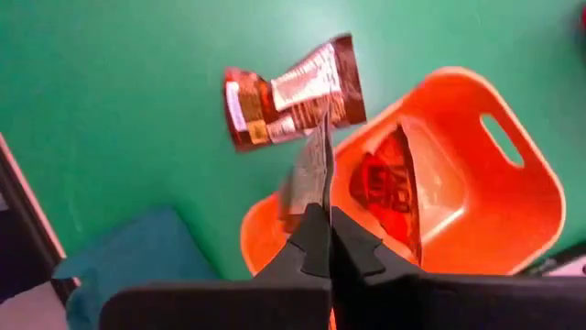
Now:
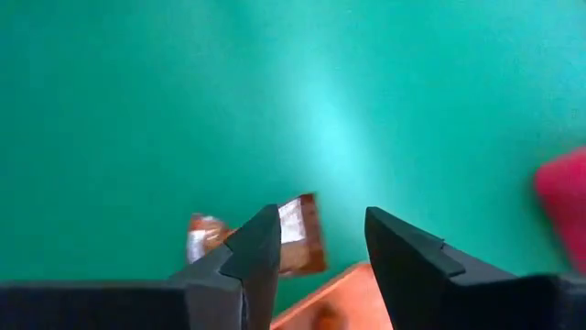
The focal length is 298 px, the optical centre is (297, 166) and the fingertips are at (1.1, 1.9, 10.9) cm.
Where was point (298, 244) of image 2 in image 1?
[336, 93]
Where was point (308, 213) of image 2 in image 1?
[344, 61]
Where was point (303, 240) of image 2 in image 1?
[341, 91]
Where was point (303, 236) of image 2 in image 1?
[341, 86]
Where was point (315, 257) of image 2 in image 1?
[354, 106]
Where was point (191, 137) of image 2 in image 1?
out of view
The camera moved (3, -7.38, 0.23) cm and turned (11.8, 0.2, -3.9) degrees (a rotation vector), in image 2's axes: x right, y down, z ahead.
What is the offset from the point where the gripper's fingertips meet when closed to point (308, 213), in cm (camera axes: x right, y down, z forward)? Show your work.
In image 1: (344, 61)
Lens distortion: small
With the camera's turn undone = (344, 61) rotated by (-11.8, -0.2, 3.9) degrees = (345, 129)
Disparity in y = 129 − 213 = -84 px
Pixels from centre = 129 − 166 = -37 px
Depth = (focal length × move down − pixels from centre × move ahead) ÷ disparity = (298 × (-7.38) − (-37) × 0.23) ÷ (-84) = (-2199.24 − (-8.51)) ÷ (-84) = -2190.73 ÷ (-84) = 26.1 cm
Right of the camera = (x − centre x) × depth ÷ focal length = (308 − 297) × 26.1 ÷ 298 = 1.0 cm
Down from the camera = (y − centre y) × depth ÷ focal length = (213 − 166) × 26.1 ÷ 298 = 4.1 cm
From the fingertips = (right, down, depth) − fingertips = (1.0, 4.1, 26.1) − (1.1, 1.9, 10.9) = (-0.1, 2.2, 15.2) cm
Is that point where the fingertips would close? no
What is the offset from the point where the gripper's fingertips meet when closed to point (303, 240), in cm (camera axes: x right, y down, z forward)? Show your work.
In image 1: (341, 91)
Lens distortion: small
With the camera's turn undone = (341, 91) rotated by (-11.8, -0.2, 3.9) degrees = (341, 157)
Disparity in y = 157 − 240 = -83 px
Pixels from centre = 157 − 166 = -9 px
Depth = (focal length × move down − pixels from centre × move ahead) ÷ disparity = (298 × (-7.38) − (-9) × 0.23) ÷ (-83) = (-2199.24 − (-2.07)) ÷ (-83) = -2197.17 ÷ (-83) = 26.5 cm
Right of the camera = (x − centre x) × depth ÷ focal length = (303 − 297) × 26.5 ÷ 298 = 0.5 cm
Down from the camera = (y − centre y) × depth ÷ focal length = (240 − 166) × 26.5 ÷ 298 = 6.6 cm
From the fingertips = (right, down, depth) − fingertips = (0.5, 6.6, 26.5) − (1.1, 1.9, 10.9) = (-0.6, 4.7, 15.6) cm
Is that point where the fingertips would close? no
